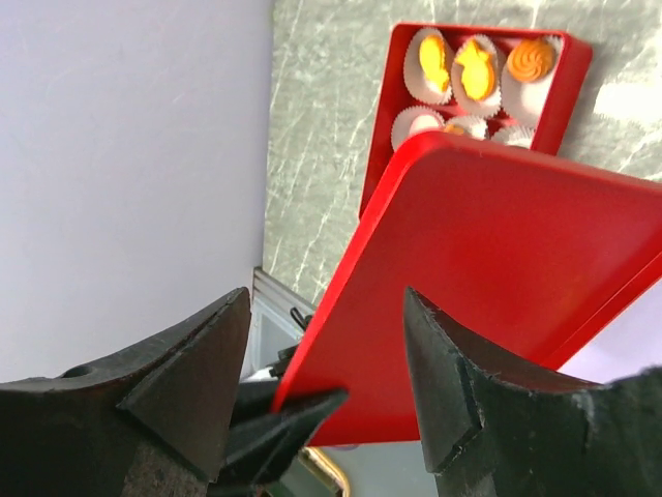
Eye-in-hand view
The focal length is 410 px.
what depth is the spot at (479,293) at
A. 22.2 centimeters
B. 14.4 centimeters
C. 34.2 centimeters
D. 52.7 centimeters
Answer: A.
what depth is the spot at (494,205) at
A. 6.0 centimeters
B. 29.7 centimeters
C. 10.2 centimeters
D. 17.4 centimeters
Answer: D.
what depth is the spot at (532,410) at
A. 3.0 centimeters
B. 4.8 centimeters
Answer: B.
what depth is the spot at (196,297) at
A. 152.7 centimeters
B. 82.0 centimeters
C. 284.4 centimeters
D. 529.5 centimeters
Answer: B.
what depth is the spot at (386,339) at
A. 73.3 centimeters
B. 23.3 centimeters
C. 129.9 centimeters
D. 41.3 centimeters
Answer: B.
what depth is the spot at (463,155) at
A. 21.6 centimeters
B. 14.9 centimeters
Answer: B.
